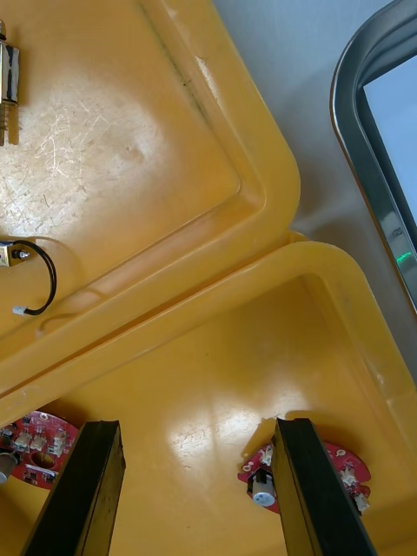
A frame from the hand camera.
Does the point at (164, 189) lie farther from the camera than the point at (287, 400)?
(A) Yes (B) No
(B) No
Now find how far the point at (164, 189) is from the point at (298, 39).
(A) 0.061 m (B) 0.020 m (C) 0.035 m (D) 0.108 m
(D) 0.108 m
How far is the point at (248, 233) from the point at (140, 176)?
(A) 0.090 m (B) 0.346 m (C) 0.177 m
(A) 0.090 m
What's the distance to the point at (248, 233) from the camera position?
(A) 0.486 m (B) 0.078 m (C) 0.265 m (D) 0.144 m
(D) 0.144 m
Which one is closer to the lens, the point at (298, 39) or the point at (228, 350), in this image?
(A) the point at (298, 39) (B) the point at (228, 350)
(A) the point at (298, 39)
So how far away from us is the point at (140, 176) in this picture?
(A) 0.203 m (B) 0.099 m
(A) 0.203 m
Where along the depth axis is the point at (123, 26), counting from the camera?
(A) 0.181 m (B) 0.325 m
(A) 0.181 m
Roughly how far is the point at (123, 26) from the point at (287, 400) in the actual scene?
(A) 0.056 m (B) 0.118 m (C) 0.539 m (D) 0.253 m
(D) 0.253 m
